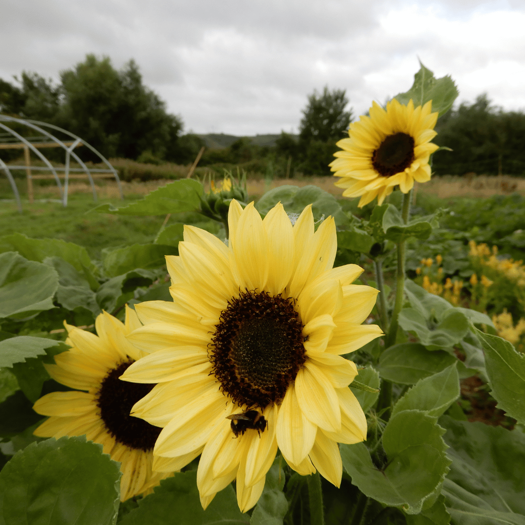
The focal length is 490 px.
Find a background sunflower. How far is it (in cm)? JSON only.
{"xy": [102, 399], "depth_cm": 42.1}
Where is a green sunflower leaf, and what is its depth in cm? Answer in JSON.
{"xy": [162, 201], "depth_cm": 45.9}
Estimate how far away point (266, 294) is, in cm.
34.1
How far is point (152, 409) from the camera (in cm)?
31.2
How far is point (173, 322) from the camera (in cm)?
32.8
